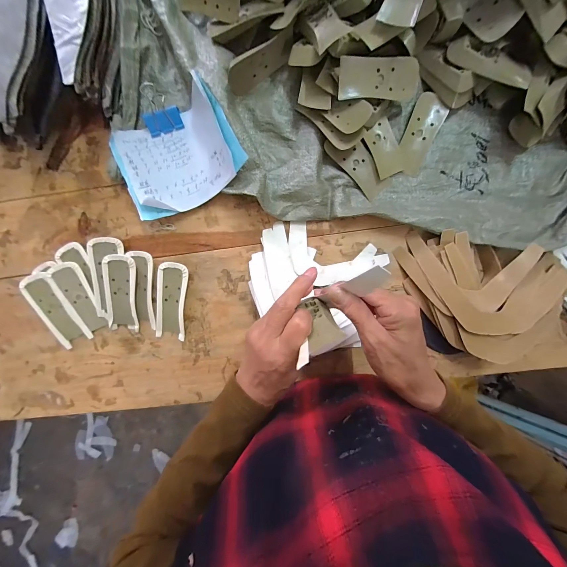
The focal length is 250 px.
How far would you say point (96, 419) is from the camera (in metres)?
1.18

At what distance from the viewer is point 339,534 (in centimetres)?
14.9

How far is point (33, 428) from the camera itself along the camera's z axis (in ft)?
3.89

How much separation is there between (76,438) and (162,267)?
1343 millimetres

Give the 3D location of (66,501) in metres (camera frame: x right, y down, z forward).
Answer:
(-1.050, 1.054, 1.213)

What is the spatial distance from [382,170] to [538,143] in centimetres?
21.0

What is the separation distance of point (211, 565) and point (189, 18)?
2.016ft

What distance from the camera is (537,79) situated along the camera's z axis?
0.31 metres

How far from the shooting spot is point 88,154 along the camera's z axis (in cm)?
39.2

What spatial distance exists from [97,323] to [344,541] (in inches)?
16.66

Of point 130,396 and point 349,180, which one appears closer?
point 349,180

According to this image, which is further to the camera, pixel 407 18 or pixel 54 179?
pixel 54 179

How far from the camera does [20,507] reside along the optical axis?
1.20 metres

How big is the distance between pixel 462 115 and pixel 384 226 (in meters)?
0.19

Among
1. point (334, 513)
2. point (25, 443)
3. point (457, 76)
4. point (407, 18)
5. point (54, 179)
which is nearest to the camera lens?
point (334, 513)

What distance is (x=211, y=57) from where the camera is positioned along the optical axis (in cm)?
34.4

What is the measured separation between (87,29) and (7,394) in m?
0.54

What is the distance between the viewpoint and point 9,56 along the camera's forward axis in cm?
30.0

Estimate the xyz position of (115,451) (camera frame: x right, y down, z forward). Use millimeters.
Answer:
(-786, 785, 1175)

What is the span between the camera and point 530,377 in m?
0.95

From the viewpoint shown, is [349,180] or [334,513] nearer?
[334,513]

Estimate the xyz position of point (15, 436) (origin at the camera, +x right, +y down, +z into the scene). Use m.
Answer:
(-1.252, 0.713, 1.172)

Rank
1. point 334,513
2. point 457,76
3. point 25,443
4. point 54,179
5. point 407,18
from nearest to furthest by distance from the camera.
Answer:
1. point 334,513
2. point 407,18
3. point 457,76
4. point 54,179
5. point 25,443
